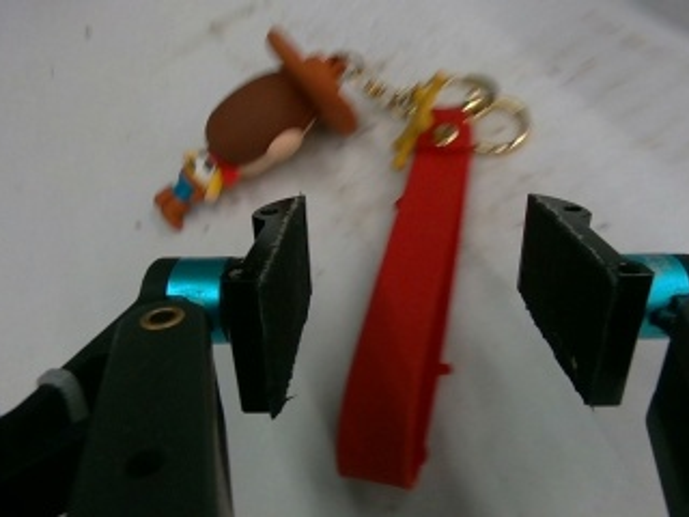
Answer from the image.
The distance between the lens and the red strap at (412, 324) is 112 mm.
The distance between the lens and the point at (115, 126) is 189 mm.
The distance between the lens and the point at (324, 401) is 118 mm.
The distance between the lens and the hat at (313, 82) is 138 mm.
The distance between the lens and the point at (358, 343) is 113 mm.
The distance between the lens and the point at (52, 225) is 169 mm.
